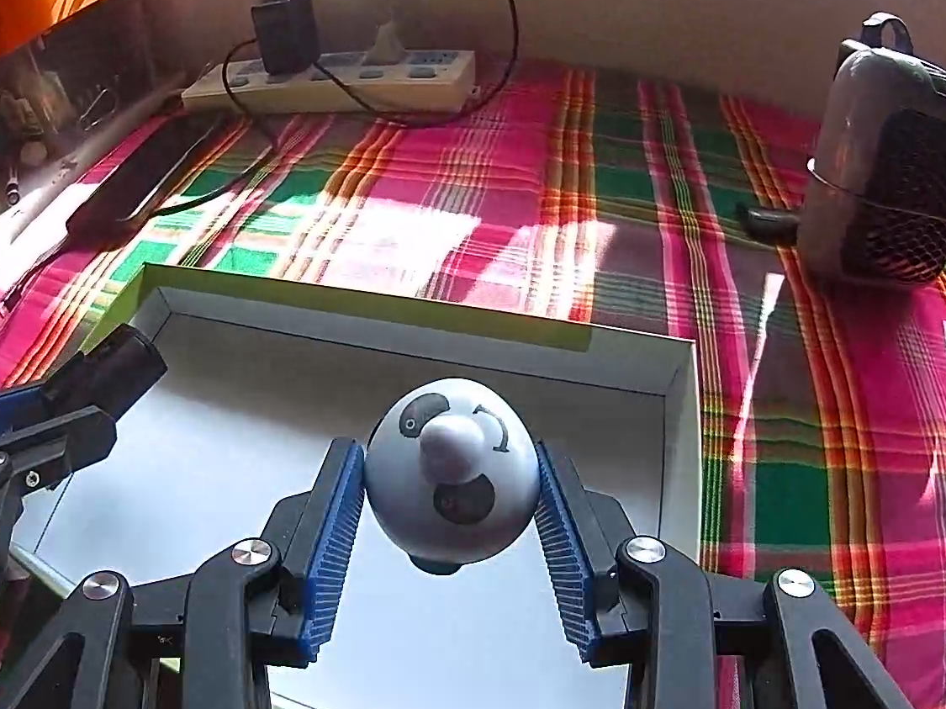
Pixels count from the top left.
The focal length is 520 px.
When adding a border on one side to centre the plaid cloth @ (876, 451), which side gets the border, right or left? Right.
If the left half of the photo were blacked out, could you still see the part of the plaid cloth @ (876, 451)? Yes.
